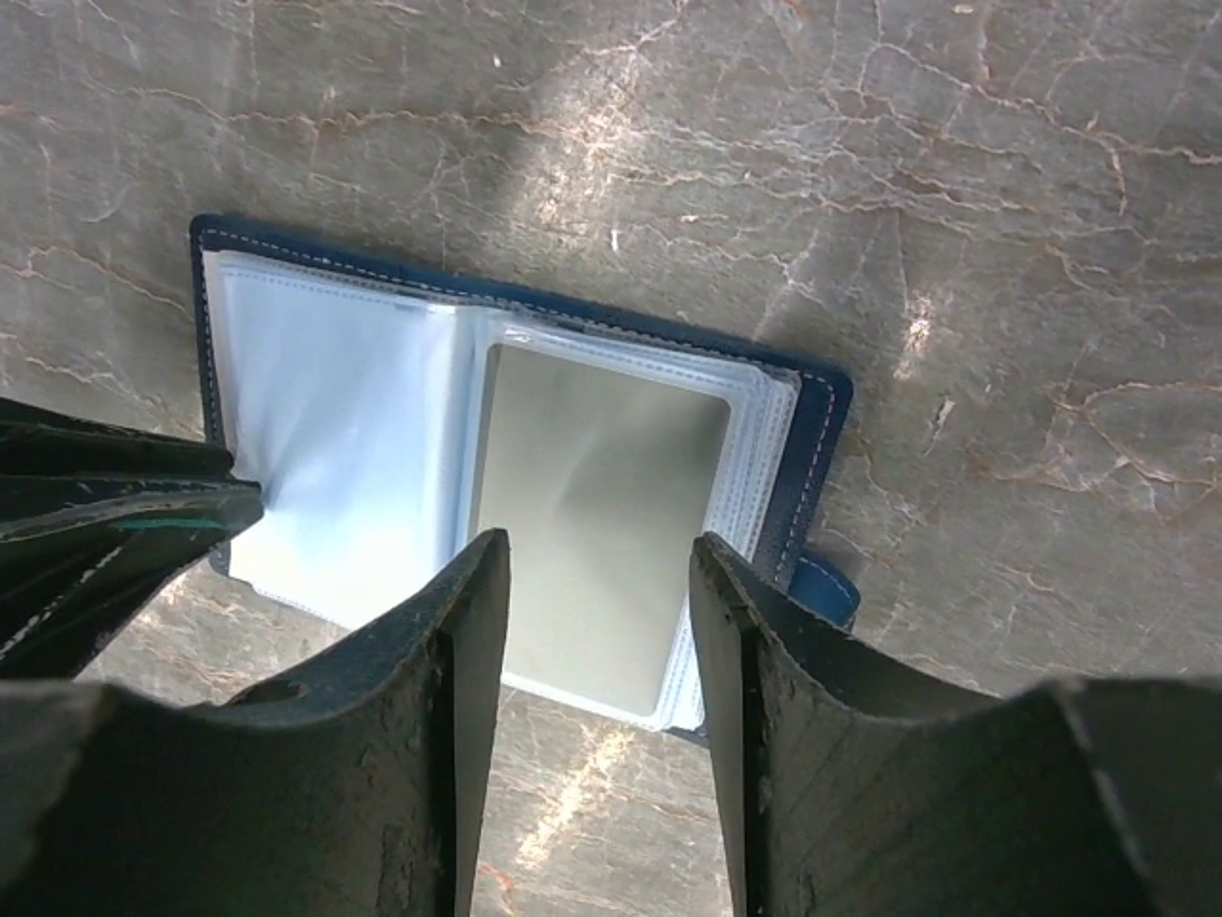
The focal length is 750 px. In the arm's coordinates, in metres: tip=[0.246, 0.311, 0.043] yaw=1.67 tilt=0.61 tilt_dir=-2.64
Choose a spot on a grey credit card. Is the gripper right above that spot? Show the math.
Grey credit card: at (596, 469)
Spot straight below the gripper: (626, 502)
Error right in the picture ≈ -0.007 m
Error up in the picture ≈ 0.008 m
Picture right, in the arm's axes = (cos(yaw), sin(yaw)) = (cos(1.67), sin(1.67)) = (-0.099, 0.995)
Picture up, in the arm's axes = (-sin(yaw), cos(yaw)) = (-0.995, -0.099)
Move = error right × picture right + error up × picture up = -0.007 × (-0.099, 0.995) + 0.008 × (-0.995, -0.099) = (-0.007, -0.008) m
Target = tip + move = (0.246, 0.311) + (-0.007, -0.008) = (0.239, 0.303) m
Length of the move = √((-0.007)² + (-0.008)²) = 0.011 m
Lined up (within 0.02 m)? 0.011 < 0.02, so yes
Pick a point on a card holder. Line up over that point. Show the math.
Card holder: at (409, 409)
Spot straight below the gripper: (626, 502)
Error right in the picture ≈ -0.052 m
Error up in the picture ≈ 0.019 m
Picture right, in the arm's axes = (cos(yaw), sin(yaw)) = (cos(1.67), sin(1.67)) = (-0.099, 0.995)
Picture up, in the arm's axes = (-sin(yaw), cos(yaw)) = (-0.995, -0.099)
Move = error right × picture right + error up × picture up = -0.052 × (-0.099, 0.995) + 0.019 × (-0.995, -0.099) = (-0.014, -0.054) m
Target = tip + move = (0.246, 0.311) + (-0.014, -0.054) = (0.232, 0.257) m
Length of the move = √((-0.014)² + (-0.054)²) = 0.056 m
Lined up before the move (within 0.02 m)? 0.056 ≥ 0.02, so no
